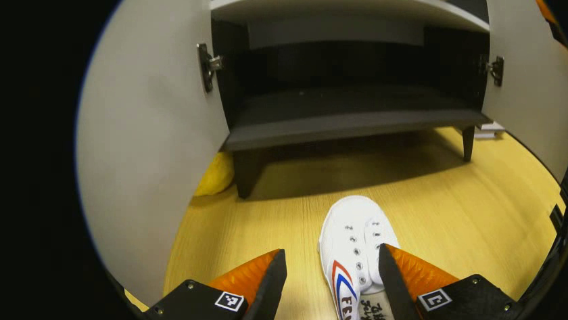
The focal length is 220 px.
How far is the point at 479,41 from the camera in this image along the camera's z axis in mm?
201

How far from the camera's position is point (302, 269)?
234 mm

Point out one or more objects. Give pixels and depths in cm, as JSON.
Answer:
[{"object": "floor", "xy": [301, 291], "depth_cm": 20.8}, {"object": "cabinet", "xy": [345, 119], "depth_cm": 26.5}]

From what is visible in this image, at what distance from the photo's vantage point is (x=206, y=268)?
25.4 cm

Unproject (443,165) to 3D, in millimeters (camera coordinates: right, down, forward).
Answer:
(299, 16, 326)

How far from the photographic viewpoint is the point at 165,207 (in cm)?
14.4

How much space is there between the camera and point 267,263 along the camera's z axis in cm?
13.2

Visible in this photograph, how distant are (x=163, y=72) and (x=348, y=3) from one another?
0.875 ft

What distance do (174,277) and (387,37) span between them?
2.226ft

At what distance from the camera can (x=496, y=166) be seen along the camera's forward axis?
279 millimetres

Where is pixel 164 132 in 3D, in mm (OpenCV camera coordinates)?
(-97, -23, 153)

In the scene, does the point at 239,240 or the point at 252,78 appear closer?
the point at 239,240

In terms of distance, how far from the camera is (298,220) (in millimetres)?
305

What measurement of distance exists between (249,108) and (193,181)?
21.1cm

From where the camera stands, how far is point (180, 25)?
144 mm

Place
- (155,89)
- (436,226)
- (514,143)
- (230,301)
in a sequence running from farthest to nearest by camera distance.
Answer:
1. (514,143)
2. (436,226)
3. (155,89)
4. (230,301)

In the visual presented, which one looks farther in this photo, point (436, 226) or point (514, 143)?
point (514, 143)

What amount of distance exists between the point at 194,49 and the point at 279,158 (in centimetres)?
29.9
